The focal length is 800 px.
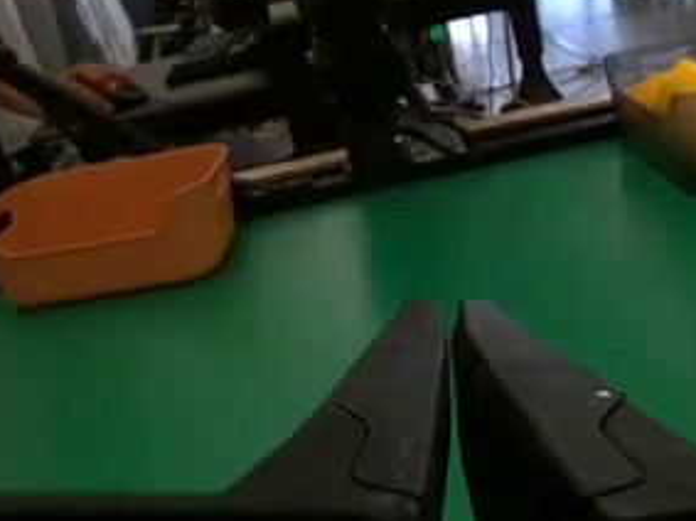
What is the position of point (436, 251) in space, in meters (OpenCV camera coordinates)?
(0.067, -0.007, 0.601)

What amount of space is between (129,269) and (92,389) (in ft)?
0.44

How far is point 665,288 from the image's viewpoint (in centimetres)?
47.2

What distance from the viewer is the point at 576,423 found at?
0.07 m

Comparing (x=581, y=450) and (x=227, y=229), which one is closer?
(x=581, y=450)

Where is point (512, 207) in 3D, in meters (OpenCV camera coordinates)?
(0.135, -0.044, 0.649)

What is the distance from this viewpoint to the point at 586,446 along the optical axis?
0.07 m

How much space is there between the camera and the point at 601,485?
6.1 centimetres

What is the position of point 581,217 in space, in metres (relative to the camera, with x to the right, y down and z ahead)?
(0.177, -0.033, 0.597)

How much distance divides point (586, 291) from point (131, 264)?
0.34 meters

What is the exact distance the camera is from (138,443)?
0.45 meters

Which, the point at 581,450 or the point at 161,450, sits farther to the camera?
the point at 161,450

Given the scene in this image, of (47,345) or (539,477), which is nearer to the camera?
(539,477)

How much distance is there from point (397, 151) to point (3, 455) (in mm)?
428

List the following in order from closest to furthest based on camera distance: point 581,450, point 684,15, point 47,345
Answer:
1. point 581,450
2. point 47,345
3. point 684,15

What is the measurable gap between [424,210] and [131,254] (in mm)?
245

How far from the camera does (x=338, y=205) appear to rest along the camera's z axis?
0.75 m

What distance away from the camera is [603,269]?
1.685ft

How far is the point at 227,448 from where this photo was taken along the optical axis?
0.43 metres

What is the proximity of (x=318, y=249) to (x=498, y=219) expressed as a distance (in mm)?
148

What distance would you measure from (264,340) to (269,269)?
0.12 metres

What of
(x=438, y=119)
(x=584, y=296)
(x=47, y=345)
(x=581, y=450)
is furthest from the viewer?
(x=438, y=119)

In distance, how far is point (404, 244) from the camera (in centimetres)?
63.0
